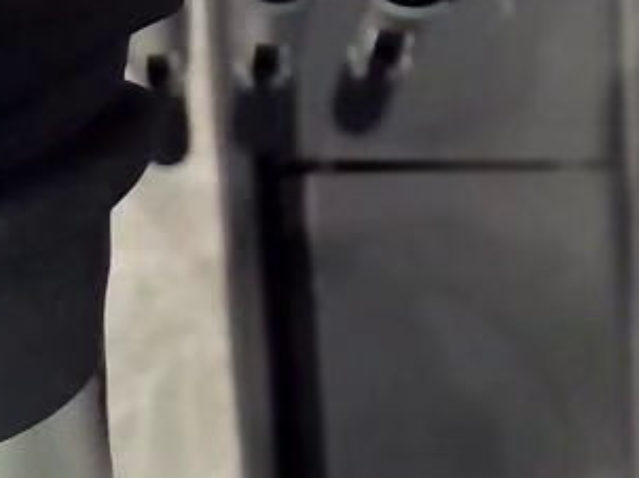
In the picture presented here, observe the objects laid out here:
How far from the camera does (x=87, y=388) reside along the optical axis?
6.6 centimetres

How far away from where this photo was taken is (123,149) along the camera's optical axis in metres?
0.058

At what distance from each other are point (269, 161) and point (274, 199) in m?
0.014

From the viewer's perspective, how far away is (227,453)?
0.705ft

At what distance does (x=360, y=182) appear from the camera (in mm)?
268

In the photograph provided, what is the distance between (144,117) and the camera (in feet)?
0.201

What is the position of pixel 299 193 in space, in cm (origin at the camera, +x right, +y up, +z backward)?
(-0.8, 1.8, -24.1)

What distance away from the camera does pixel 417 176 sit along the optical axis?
0.982ft

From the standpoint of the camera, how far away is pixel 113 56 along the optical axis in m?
0.054

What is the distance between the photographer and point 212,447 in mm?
210

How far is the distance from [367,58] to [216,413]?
0.124 metres

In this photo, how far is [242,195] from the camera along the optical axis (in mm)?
220

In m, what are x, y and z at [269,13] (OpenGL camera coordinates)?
(-0.011, 0.050, -0.140)

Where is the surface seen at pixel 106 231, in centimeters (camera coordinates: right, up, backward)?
(-2.1, 0.1, -6.1)
